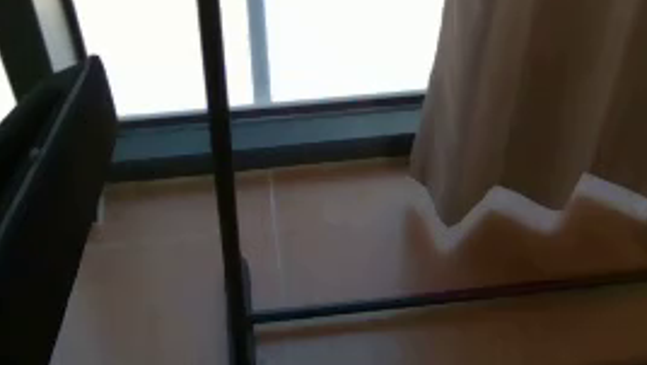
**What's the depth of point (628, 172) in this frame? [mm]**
Approx. 1399 millimetres

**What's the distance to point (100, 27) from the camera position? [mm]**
Approx. 1338 millimetres

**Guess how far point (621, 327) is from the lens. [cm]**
Approx. 128.1 centimetres

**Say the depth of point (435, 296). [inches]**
Approx. 51.2 inches

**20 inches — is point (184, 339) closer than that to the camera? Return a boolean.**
False

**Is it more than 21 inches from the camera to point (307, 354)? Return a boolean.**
True

